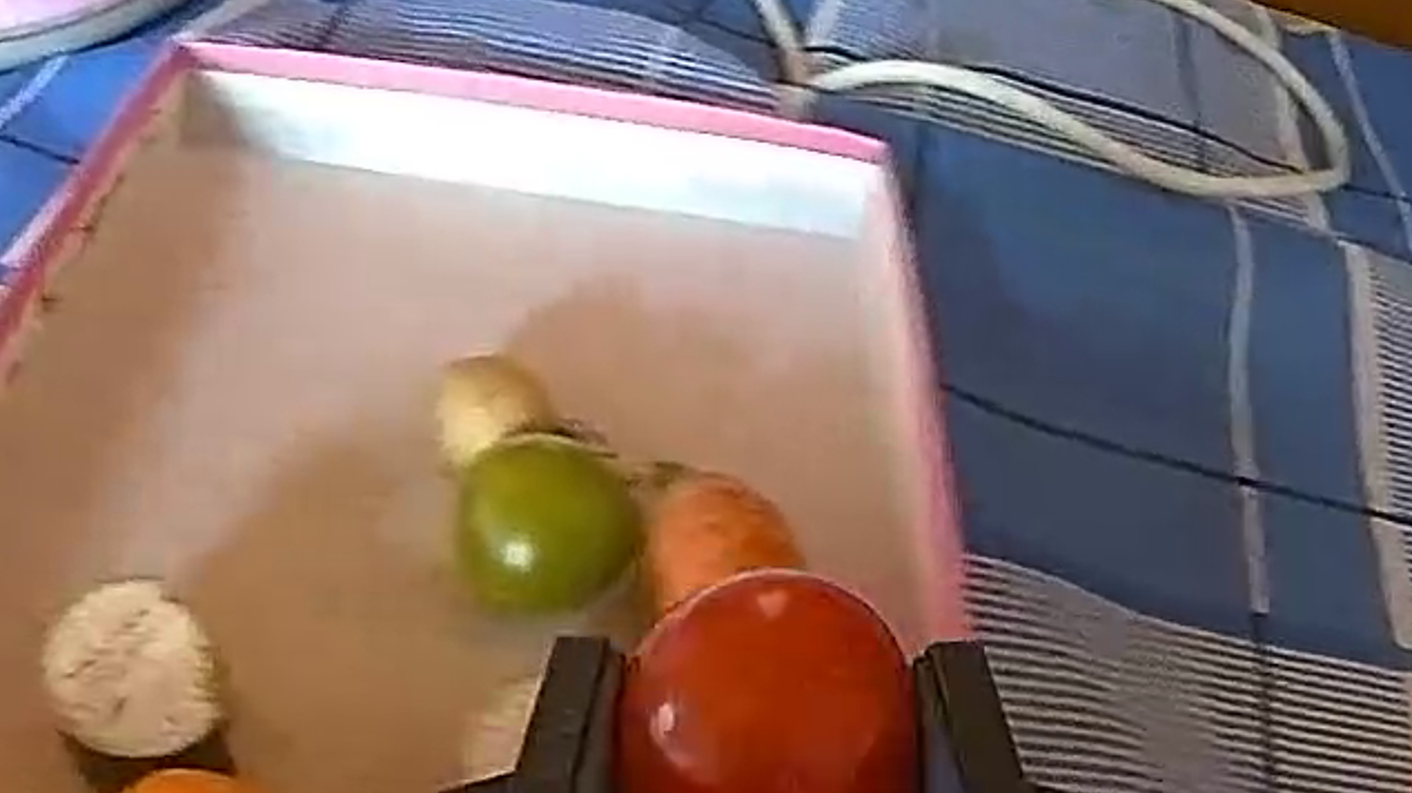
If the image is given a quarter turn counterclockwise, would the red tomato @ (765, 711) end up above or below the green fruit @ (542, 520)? Above
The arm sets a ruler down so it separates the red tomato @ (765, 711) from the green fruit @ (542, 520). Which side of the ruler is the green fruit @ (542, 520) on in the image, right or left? Left
